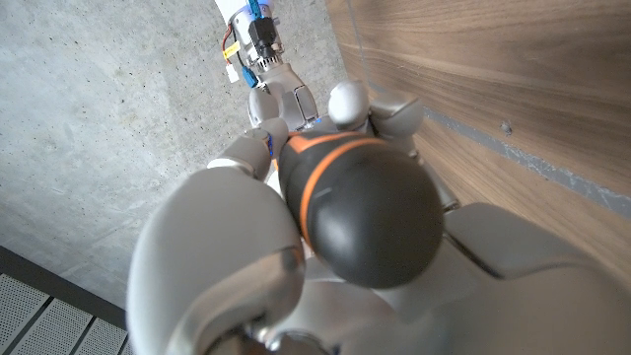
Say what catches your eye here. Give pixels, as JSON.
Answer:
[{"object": "stiff screwdriver", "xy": [360, 212]}]

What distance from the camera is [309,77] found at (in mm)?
780

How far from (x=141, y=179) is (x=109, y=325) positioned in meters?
0.82

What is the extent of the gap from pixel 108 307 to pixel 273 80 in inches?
57.85

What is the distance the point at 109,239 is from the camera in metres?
0.94

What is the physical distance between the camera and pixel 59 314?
0.96m

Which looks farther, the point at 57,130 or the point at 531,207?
the point at 57,130

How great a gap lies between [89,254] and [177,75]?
85.3 cm

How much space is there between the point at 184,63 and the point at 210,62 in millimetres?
77

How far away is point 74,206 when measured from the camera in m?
0.85

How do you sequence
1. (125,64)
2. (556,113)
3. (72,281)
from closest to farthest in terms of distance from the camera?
(556,113), (125,64), (72,281)

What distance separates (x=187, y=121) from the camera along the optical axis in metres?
0.77

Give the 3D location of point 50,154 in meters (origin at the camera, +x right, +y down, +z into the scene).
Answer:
(-0.882, -0.090, 0.746)

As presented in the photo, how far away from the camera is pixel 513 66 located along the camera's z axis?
8.07 inches

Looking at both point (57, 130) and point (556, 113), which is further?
point (57, 130)

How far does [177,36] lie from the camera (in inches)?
25.99

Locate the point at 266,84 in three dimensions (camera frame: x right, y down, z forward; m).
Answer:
(-0.063, -0.131, 0.316)

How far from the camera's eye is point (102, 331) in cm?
107.7
